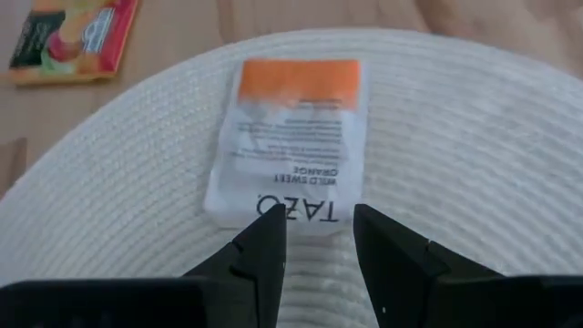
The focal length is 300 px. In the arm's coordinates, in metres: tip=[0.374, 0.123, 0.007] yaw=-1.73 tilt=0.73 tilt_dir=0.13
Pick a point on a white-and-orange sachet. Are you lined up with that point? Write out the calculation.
White-and-orange sachet: pixel (291, 137)
Spot straight below the gripper: (331, 221)
Gap right in the picture ≈ -0.017 m
Gap up in the picture ≈ 0.040 m
Picture right, in the arm's axes = (cos(yaw), sin(yaw)) = (cos(-1.73), sin(-1.73)) = (-0.159, -0.987)
Picture up, in the arm's axes = (-sin(yaw), cos(yaw)) = (0.987, -0.159)
Move = gap right × picture right + gap up × picture up = -0.017 × (-0.159, -0.987) + 0.040 × (0.987, -0.159) = (0.042, 0.010) m
Goal = tip + move = (0.374, 0.123) + (0.042, 0.010) = (0.416, 0.133) m
Distance to move = √(0.042² + 0.010²) = 0.043 m
Lined up (within 0.02 m)? 0.043 ≥ 0.02, so no
